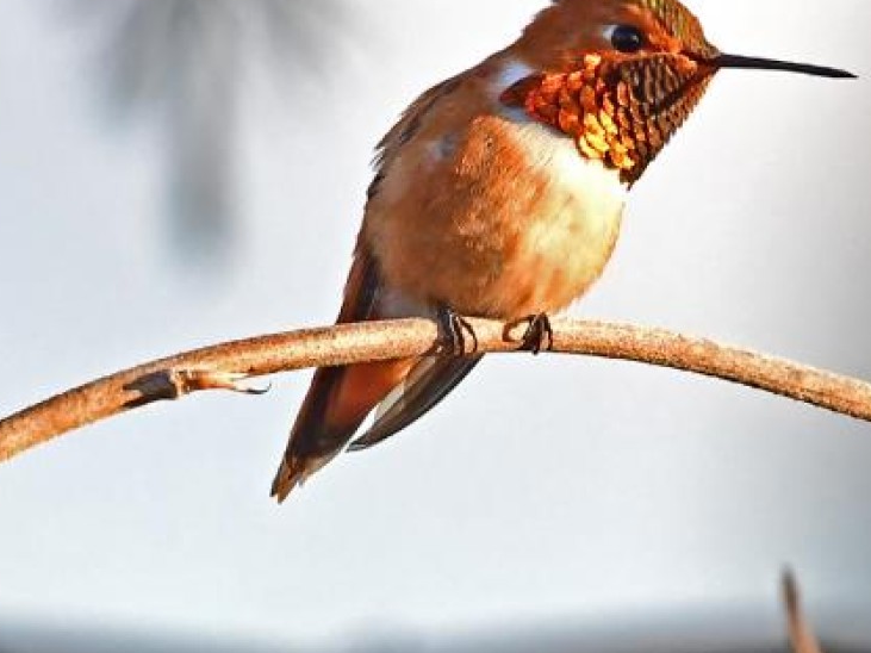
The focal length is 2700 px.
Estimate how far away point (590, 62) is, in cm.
27.5
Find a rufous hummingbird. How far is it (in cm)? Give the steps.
Location: (510, 196)
Endpoints: (272, 491), (672, 0)
Size in pixels = √((672 - 272)² + (491 - 0)²) = 633 px
Actual size ≈ 6.8 cm
Distance = focal length × actual size / size in pixels = 2700 × 6.8 / 633 = 29.0 cm
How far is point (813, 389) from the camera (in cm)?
22.1
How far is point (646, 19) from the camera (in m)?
0.261
